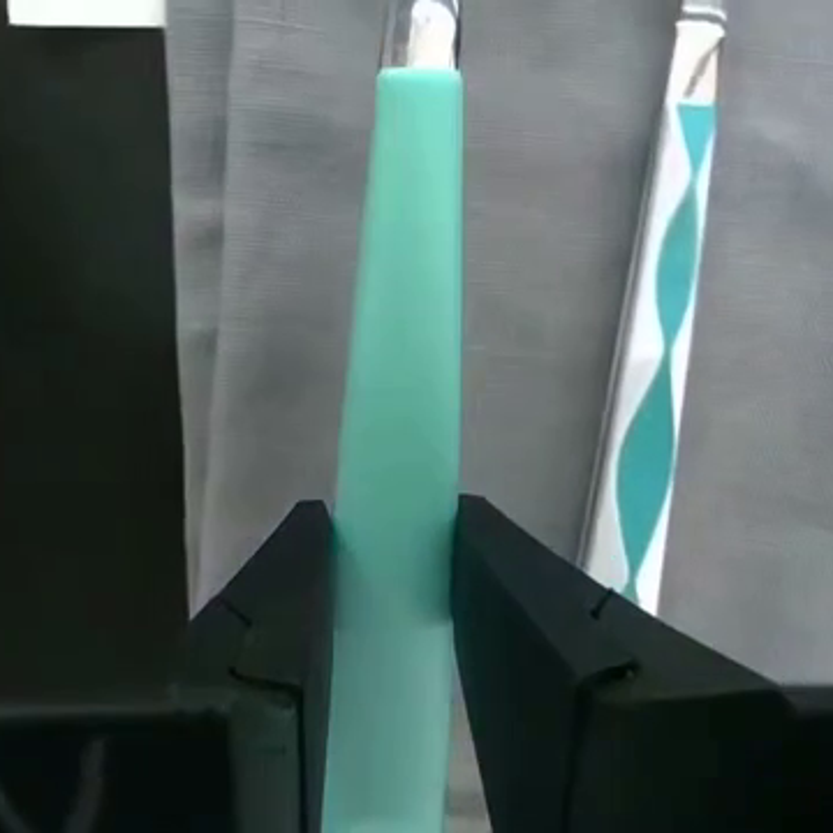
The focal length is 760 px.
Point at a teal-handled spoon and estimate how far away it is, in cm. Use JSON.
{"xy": [396, 301], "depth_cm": 9.7}
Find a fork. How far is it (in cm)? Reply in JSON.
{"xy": [658, 348], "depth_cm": 11.6}
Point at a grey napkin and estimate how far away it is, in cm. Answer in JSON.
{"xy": [269, 278], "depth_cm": 11.7}
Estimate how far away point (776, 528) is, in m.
0.125
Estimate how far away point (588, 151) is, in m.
0.112
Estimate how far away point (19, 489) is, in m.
0.130
